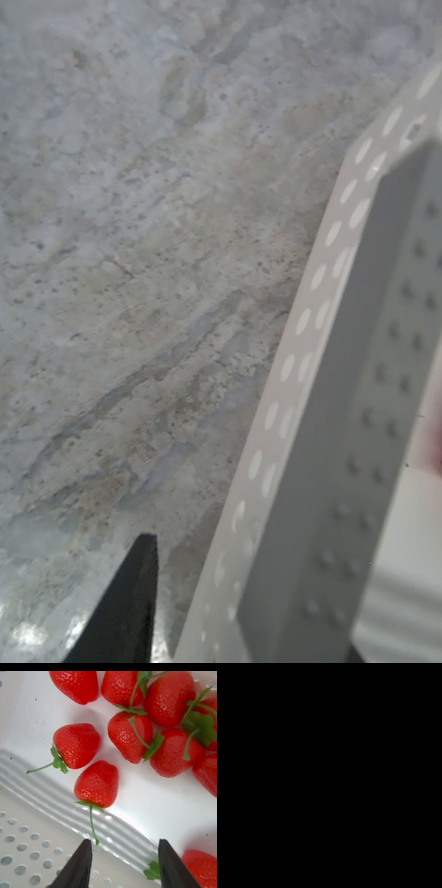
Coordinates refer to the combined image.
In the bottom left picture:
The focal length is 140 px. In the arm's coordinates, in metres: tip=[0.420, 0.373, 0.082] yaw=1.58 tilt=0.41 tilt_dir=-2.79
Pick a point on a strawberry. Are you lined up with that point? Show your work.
Strawberry: at (209, 872)
Spot straight below the gripper: (136, 809)
Offset right in the image ≈ 0.073 m
Offset up in the image ≈ -0.050 m
Image right, in the arm's axes = (cos(yaw), sin(yaw)) = (cos(1.58), sin(1.58)) = (-0.009, 1.000)
Image up, in the arm's axes = (-sin(yaw), cos(yaw)) = (-1.000, -0.009)
Move = offset right × image right + offset up × image up = 0.073 × (-0.009, 1.000) + (-0.050) × (-1.000, -0.009) = (0.049, 0.073) m
Target = tip + move = (0.420, 0.373) + (0.049, 0.073) = (0.469, 0.446) m
Length of the move = √(0.049² + 0.073²) = 0.088 m
Lined up (within 0.02 m)? 0.088 ≥ 0.02, so no
